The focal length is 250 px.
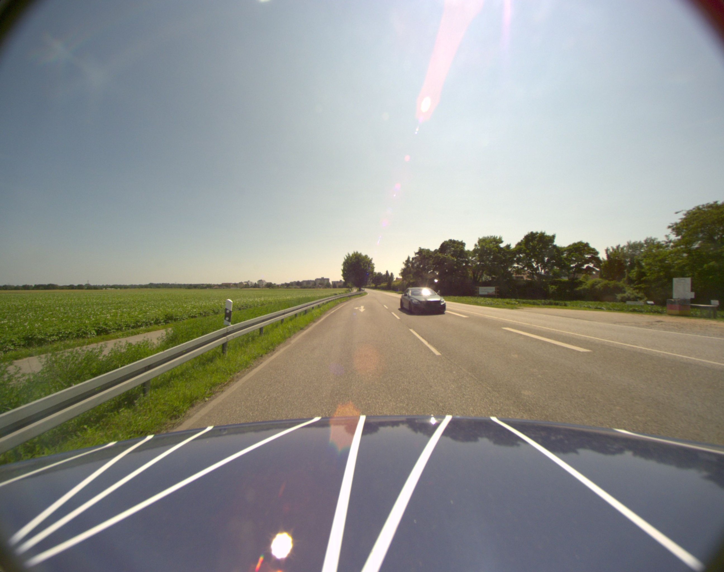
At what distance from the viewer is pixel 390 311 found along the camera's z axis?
52.5 ft

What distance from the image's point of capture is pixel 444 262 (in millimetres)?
51008

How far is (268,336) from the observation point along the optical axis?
7805mm

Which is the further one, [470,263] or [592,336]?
[470,263]

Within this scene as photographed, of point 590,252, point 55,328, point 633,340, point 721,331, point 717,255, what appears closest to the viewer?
point 633,340

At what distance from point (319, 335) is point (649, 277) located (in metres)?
53.4

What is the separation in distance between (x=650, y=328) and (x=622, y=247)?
209 feet

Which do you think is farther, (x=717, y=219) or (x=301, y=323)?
(x=717, y=219)

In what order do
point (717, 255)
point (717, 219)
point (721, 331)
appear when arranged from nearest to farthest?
1. point (721, 331)
2. point (717, 255)
3. point (717, 219)

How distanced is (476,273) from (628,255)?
26.4 meters

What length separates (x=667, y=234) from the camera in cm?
3851

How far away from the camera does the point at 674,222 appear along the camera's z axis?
1425 inches

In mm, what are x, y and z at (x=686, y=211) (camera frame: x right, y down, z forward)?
(45019, -10827, 35376)

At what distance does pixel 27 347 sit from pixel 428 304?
15803 mm

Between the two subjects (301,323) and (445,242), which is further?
(445,242)

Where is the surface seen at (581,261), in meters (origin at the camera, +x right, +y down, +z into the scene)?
(47.24, -5.94, 54.94)

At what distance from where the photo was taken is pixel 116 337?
9273 mm

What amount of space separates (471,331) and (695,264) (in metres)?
44.3

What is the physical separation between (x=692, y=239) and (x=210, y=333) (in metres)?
54.4

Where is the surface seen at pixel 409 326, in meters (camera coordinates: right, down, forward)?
(1.86, 1.52, 10.35)

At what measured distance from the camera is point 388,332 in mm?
8979

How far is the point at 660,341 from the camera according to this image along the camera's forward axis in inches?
283

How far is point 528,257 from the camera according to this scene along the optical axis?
176ft
